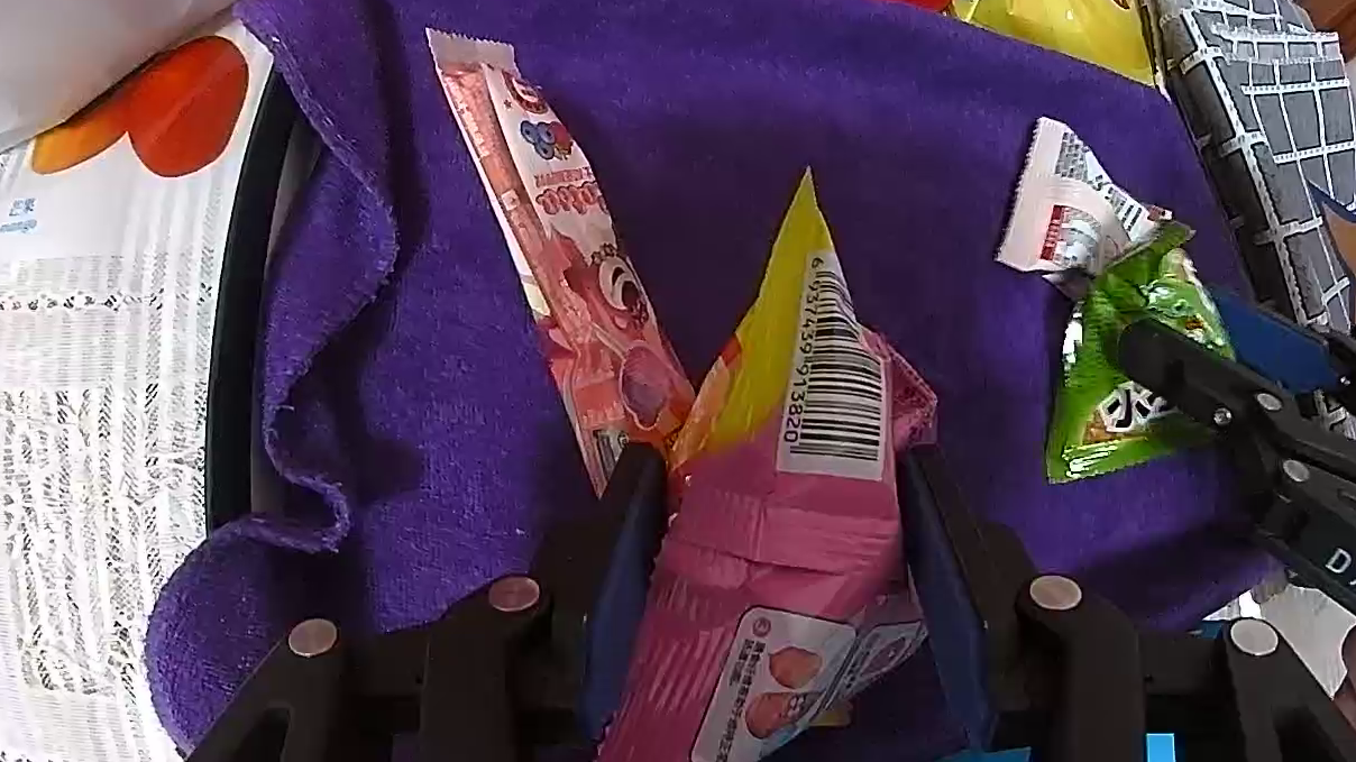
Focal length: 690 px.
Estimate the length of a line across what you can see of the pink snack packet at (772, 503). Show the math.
Actual span ≈ 3.8 cm
Opposite edges: (668, 478), (901, 536)
Apparent span = √((901 - 668)² + (536 - 478)²) = 240 px
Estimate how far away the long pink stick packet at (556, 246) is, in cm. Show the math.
Actual span ≈ 2.3 cm
Opposite edges: (514, 263), (613, 225)
Apparent span = √((613 - 514)² + (263 - 225)²) = 106 px
Distance = focal length × actual span / apparent span = 690 × 2.3 / 106 = 15.0 cm
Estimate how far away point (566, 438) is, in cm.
15.2
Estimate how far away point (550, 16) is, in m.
0.173
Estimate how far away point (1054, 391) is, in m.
0.215
